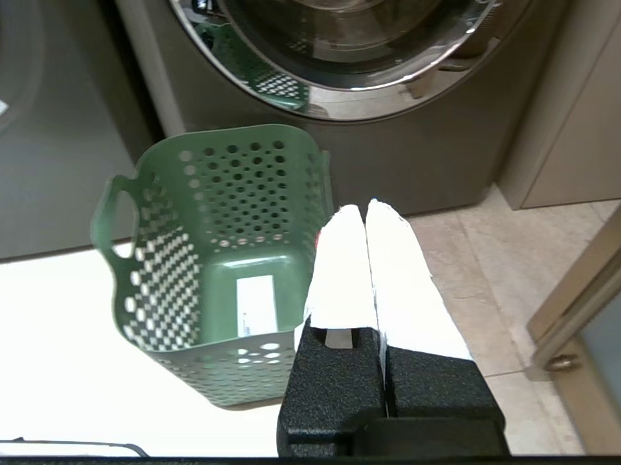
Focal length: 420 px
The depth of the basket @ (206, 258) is 872 millimetres.
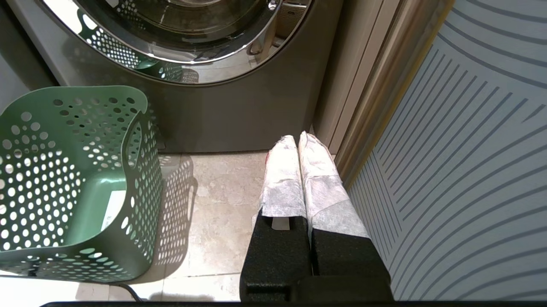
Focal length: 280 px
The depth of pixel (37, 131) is 627 millimetres.
